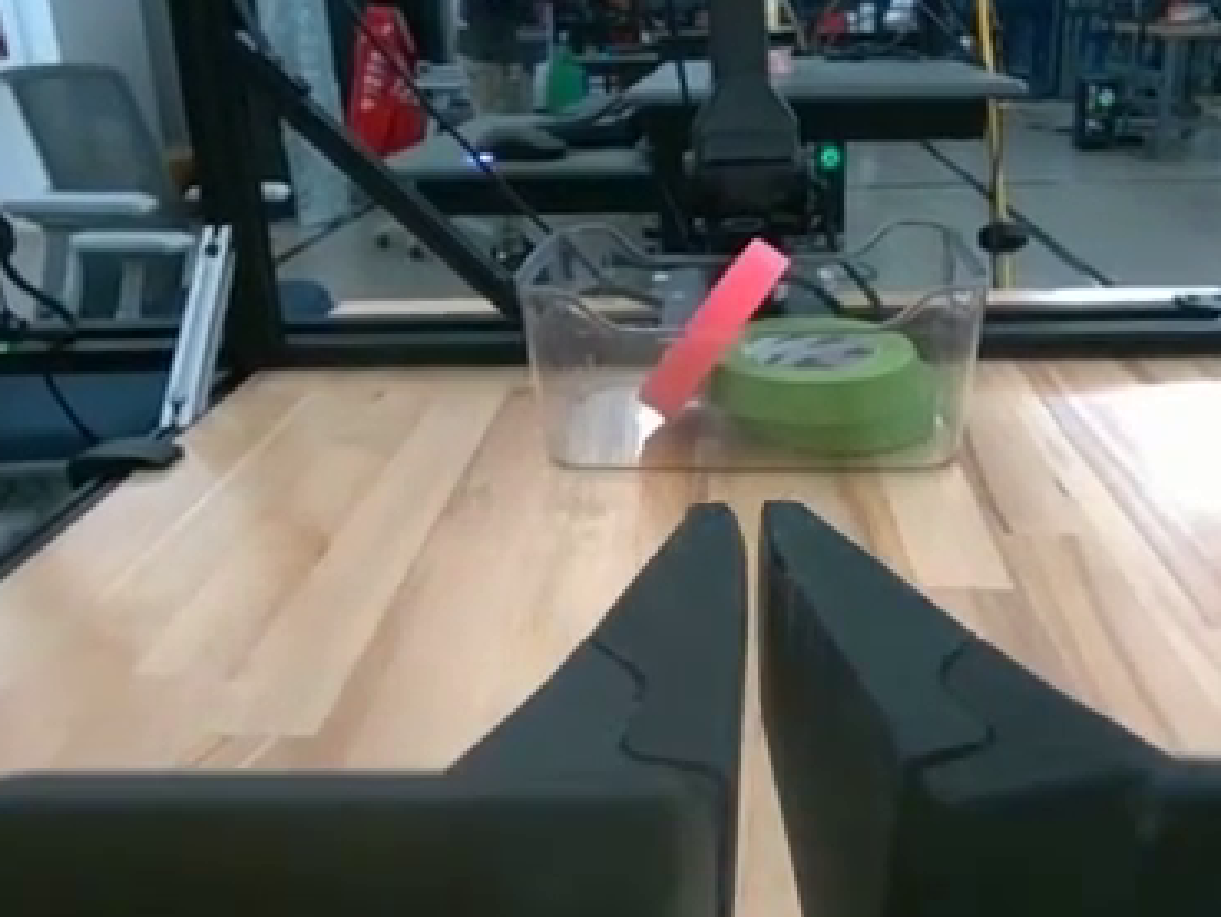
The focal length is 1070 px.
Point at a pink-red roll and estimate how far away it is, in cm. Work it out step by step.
Pixel: (713, 329)
Edge pixels: (656, 409), (772, 248)
Size in the image = √((772 − 656)² + (409 − 248)²) = 198 px
Actual size ≈ 10.9 cm
Depth = focal length × actual size ÷ size in the image = 1070 × 10.9 ÷ 198 = 58.9 cm
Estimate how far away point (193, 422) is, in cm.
69.5
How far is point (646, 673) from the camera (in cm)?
6.8
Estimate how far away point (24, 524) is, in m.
0.556
